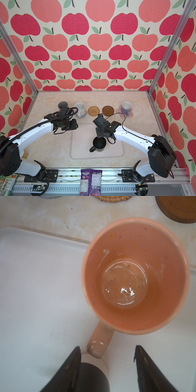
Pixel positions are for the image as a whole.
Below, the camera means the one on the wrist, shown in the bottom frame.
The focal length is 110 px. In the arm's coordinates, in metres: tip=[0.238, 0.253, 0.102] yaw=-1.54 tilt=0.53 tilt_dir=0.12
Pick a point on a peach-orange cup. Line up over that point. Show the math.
Peach-orange cup: at (134, 275)
Spot straight below the gripper: (110, 327)
Offset right in the picture ≈ 0.037 m
Offset up in the picture ≈ 0.079 m
Picture right, in the arm's axes = (cos(yaw), sin(yaw)) = (cos(-1.54), sin(-1.54)) = (0.031, -1.000)
Picture up, in the arm's axes = (-sin(yaw), cos(yaw)) = (1.000, 0.031)
Move = offset right × picture right + offset up × picture up = 0.037 × (0.031, -1.000) + 0.079 × (1.000, 0.031) = (0.080, -0.035) m
New position = tip + move = (0.238, 0.253) + (0.080, -0.035) = (0.318, 0.218) m
Length of the move = √(0.080² + (-0.035)²) = 0.087 m
Lined up to begin with (within 0.02 m)? 0.087 ≥ 0.02, so no
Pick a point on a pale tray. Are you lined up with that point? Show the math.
Pale tray: at (17, 298)
Spot straight below the gripper: (110, 327)
Offset right in the picture ≈ -0.162 m
Offset up in the picture ≈ 0.045 m
Picture right, in the arm's axes = (cos(yaw), sin(yaw)) = (cos(-1.54), sin(-1.54)) = (0.031, -1.000)
Picture up, in the arm's axes = (-sin(yaw), cos(yaw)) = (1.000, 0.031)
Move = offset right × picture right + offset up × picture up = -0.162 × (0.031, -1.000) + 0.045 × (1.000, 0.031) = (0.040, 0.163) m
New position = tip + move = (0.238, 0.253) + (0.040, 0.163) = (0.278, 0.416) m
Length of the move = √(0.040² + 0.163²) = 0.168 m
Lined up (within 0.02 m)? 0.168 ≥ 0.02, so no
